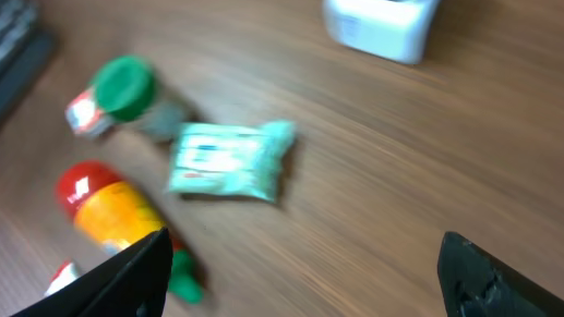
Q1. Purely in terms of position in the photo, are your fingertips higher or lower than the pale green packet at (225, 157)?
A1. lower

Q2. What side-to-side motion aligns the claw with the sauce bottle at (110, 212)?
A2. 0.177 m left

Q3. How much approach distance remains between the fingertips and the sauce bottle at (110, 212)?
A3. 0.181 m

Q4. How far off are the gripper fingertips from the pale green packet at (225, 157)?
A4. 0.256 m

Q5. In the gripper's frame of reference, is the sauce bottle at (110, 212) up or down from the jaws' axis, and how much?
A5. 0.137 m down

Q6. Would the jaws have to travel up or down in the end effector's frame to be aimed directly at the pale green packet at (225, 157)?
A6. down

